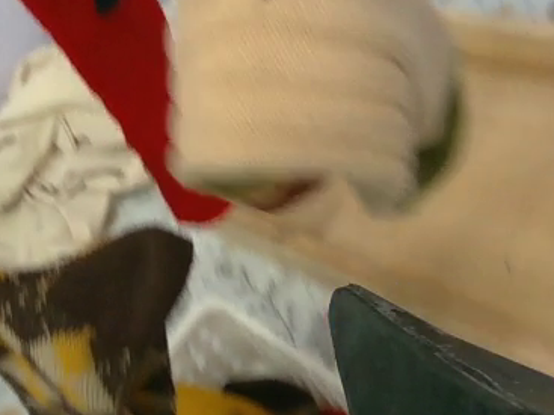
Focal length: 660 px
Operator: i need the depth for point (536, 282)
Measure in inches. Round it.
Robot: Roughly 17 inches from the viewpoint.
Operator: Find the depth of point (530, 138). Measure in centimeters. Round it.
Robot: Somewhere near 51 centimeters.
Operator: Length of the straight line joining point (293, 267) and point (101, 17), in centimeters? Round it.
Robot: Looks like 30 centimeters.
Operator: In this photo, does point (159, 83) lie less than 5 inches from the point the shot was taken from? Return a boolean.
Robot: False
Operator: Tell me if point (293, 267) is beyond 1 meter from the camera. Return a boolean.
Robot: False
